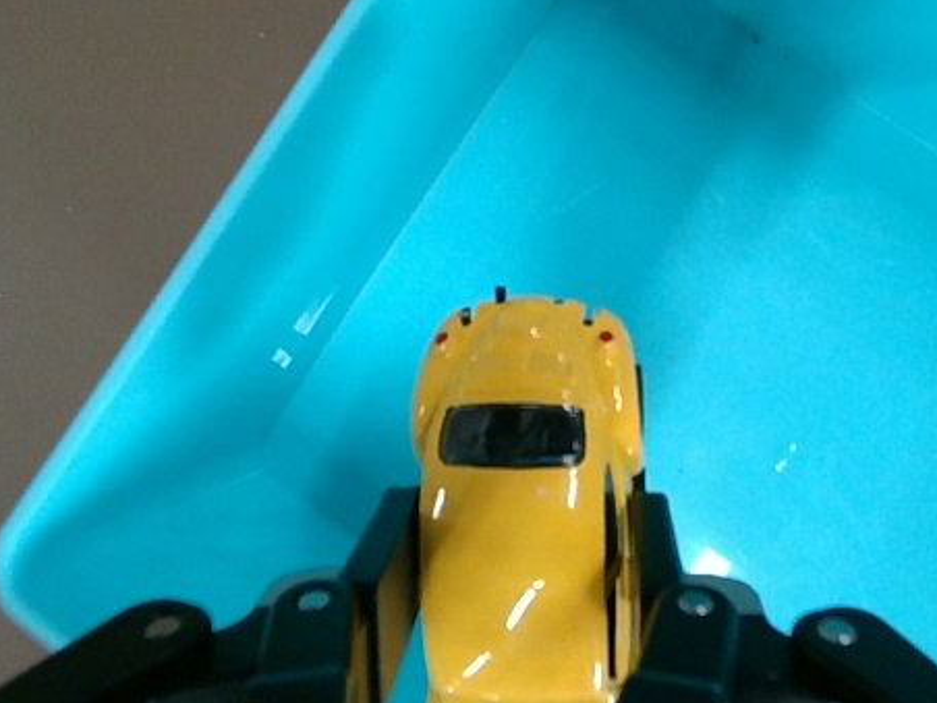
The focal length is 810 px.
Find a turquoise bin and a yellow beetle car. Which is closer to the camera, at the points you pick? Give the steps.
Turquoise bin: at (658, 71), depth ~ 26.9 cm
Yellow beetle car: at (529, 399), depth ~ 14.7 cm
Depths: 14.7 < 26.9
Closer: yellow beetle car
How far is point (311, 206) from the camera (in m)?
0.21
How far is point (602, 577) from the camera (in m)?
0.14
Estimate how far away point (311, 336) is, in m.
0.26
